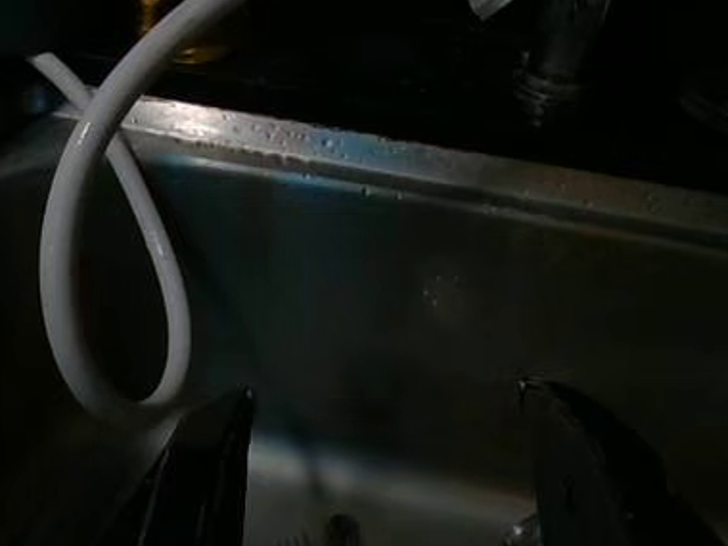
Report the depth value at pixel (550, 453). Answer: Approx. 10.3 cm
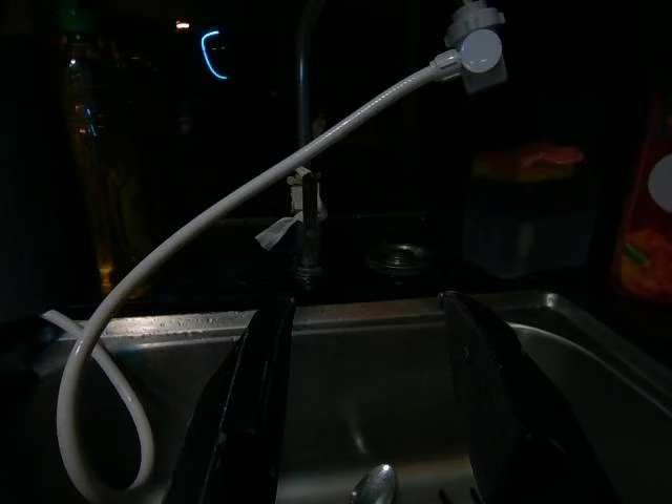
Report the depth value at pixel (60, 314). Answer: Approx. 38.3 cm
